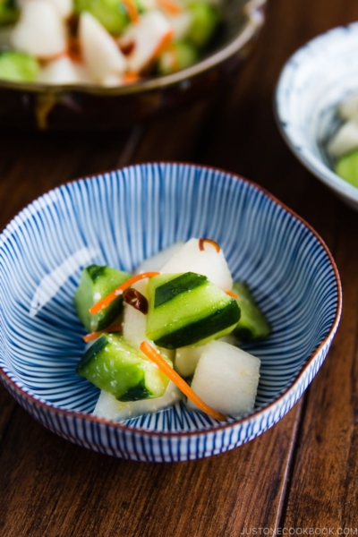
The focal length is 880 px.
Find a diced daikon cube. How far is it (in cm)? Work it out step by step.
Position in the image: (134, 406)
Edges: (93, 412), (182, 396)
Apparent size = √((182 − 93)² + (412 − 396)²) = 90 px
True size ≈ 2.9 cm
Distance from the camera = focal length × true size ÷ apparent size = 880 × 2.9 ÷ 90 = 28.4 cm
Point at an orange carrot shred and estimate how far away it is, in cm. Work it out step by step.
Position in the image: (179, 381)
Edges: (140, 343), (225, 421)
Apparent size = √((225 − 140)² + (421 − 343)²) = 115 px
True size ≈ 3.7 cm
Distance from the camera = focal length × true size ÷ apparent size = 880 × 3.7 ÷ 115 = 28.3 cm
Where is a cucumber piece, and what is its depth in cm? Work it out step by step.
Position in the image: (122, 370)
Edges: (85, 353), (165, 390)
Apparent size = √((165 − 85)² + (390 − 353)²) = 88 px
True size ≈ 2.8 cm
Distance from the camera = focal length × true size ÷ apparent size = 880 × 2.8 ÷ 88 = 28.0 cm
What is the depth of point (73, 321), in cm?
32.8
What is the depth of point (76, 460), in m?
0.288
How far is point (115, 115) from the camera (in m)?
0.374
